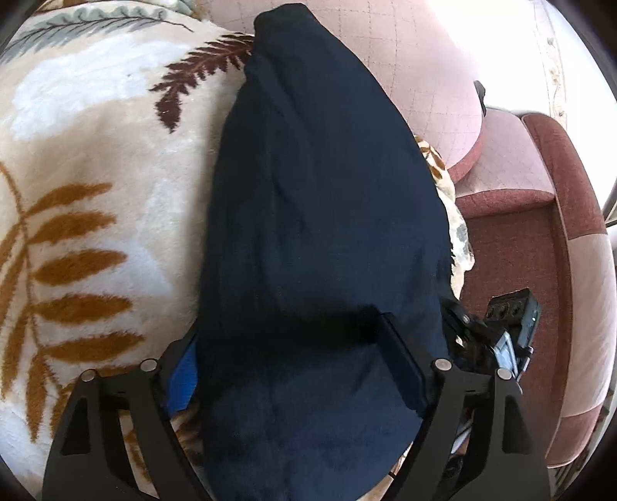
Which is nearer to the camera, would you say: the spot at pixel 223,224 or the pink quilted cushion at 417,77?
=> The spot at pixel 223,224.
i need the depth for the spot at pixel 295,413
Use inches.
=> 3.7 inches.
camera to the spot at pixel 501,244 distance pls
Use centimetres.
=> 43.4 centimetres.
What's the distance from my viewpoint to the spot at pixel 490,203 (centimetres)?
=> 42.0 centimetres.
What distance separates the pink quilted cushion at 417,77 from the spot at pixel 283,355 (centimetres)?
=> 32.7 centimetres.
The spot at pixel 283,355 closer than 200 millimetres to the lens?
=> Yep.
